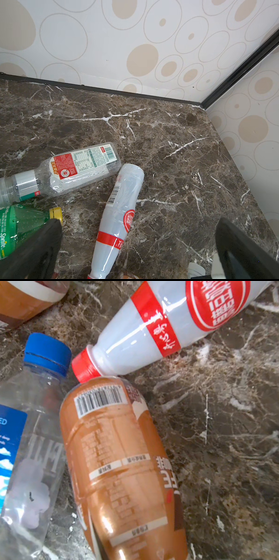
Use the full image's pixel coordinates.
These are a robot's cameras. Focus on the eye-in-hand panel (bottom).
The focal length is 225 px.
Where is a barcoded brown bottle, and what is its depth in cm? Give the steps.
Location: (124, 471)
Opposite edges: (82, 525), (181, 504)
Size in pixels = √((181 - 82)² + (525 - 504)²) = 101 px
True size ≈ 5.2 cm
Depth = focal length · true size / size in pixels = 225 · 5.2 / 101 = 11.6 cm
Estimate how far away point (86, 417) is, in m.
0.123
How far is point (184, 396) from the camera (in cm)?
17.3
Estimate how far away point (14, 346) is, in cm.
21.6
